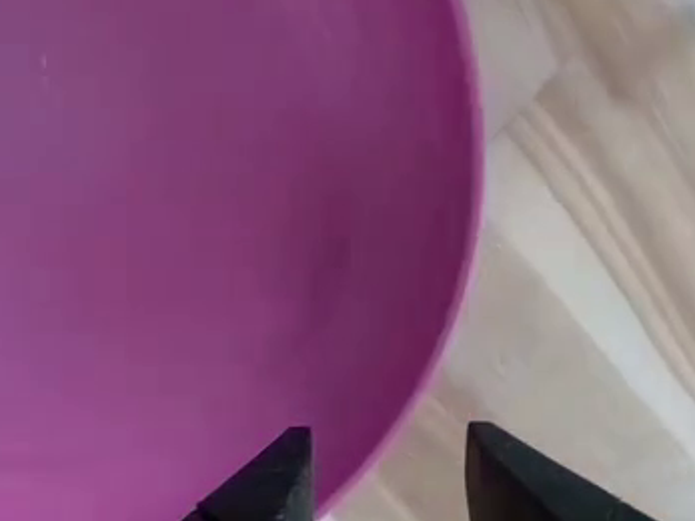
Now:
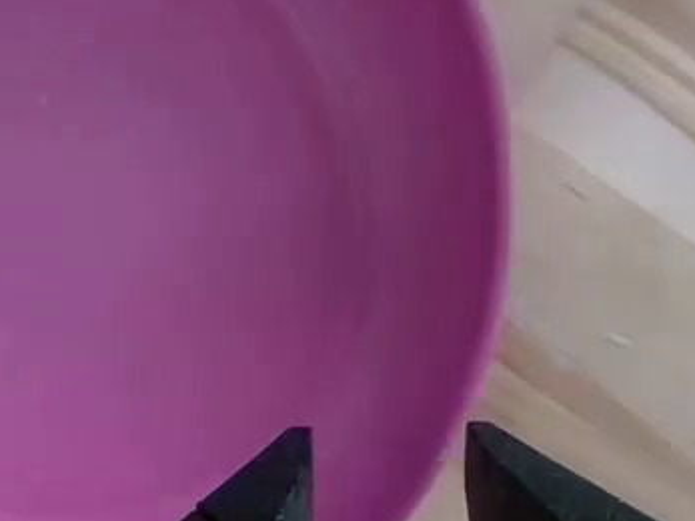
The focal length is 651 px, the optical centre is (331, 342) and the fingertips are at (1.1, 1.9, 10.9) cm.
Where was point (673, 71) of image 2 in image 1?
[574, 172]
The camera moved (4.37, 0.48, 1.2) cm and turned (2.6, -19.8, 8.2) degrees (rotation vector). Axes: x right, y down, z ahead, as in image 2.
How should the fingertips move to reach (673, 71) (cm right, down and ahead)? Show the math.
Match in image 1: (574, 172)
Lens distortion: small
With the camera's turn undone = (574, 172) rotated by (-2.6, 19.8, -8.2) degrees = (842, 113)
Shift in x = 842 - 673 = 169 px
Pixels from centre = 842 - 331 = 511 px
Depth = (focal length * move right - pixels from centre * move ahead) / shift = (651 * 4.37 - 511 * 1.2) / 169 = (2844.87 - 613.2) / 169 = 2231.67 / 169 = 13.2 cm
Right of the camera = (x - centre x) * depth / focal length = (673 - 331) * 13.2 / 651 = 6.9 cm
Down from the camera = (y - centre y) * depth / focal length = (71 - 342) * 13.2 / 651 = -5.5 cm
Offset = (right, down, depth) - fingertips = (6.9, -5.5, 13.2) - (1.1, 1.9, 10.9) = (5.8, -7.4, 2.3) cm
Between the fingers? no
